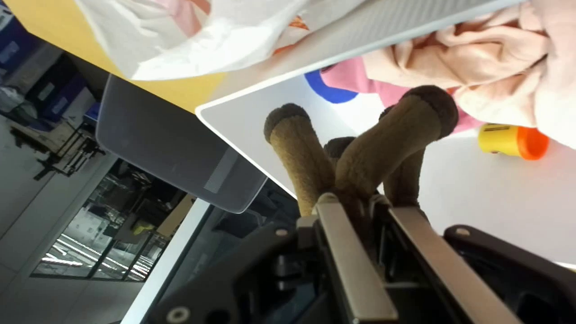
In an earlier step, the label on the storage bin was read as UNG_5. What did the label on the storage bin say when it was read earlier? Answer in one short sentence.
The label said UNG_5.
What is the Euclidean distance between the point at (x=47, y=71) and the peach shirt @ (x=495, y=58), in centimetres? Return JSON.
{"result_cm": 465.5}
Check whether the distance from the camera to the peach shirt @ (x=495, y=58) exceeds 58 centimetres. Return JSON.
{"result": false}
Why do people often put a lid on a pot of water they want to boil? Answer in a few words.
To trap heat and boil faster
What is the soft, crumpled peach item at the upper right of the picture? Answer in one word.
Cloth
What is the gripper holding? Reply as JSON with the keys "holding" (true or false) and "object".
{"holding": true, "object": "brown plush toy with dark-tipped legs"}
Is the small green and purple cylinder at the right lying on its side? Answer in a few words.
Yes, but it's yellow and orange.
